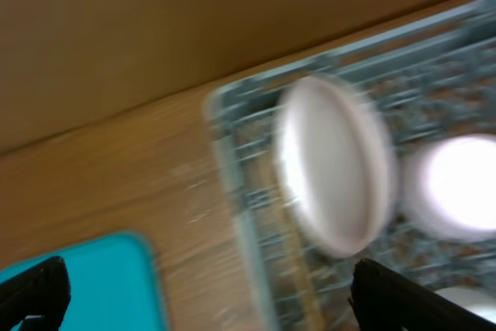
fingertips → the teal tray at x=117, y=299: 41 centimeters
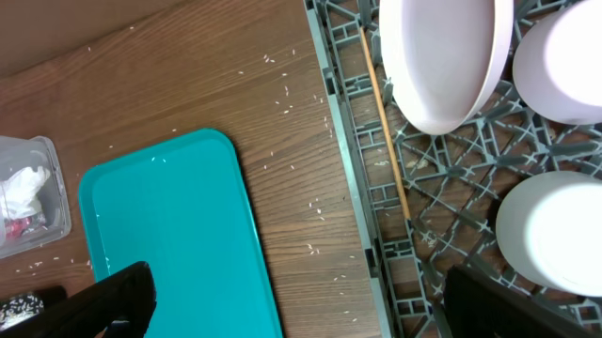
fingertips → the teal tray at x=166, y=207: 44 centimeters
